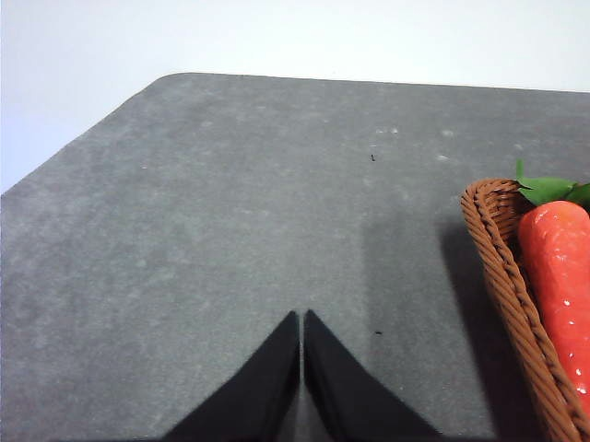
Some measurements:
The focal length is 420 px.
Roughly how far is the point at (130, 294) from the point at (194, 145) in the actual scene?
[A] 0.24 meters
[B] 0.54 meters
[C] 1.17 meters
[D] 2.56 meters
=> A
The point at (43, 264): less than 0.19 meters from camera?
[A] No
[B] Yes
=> A
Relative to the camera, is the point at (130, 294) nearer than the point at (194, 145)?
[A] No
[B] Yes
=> B
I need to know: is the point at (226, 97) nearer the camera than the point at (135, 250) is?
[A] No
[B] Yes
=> A
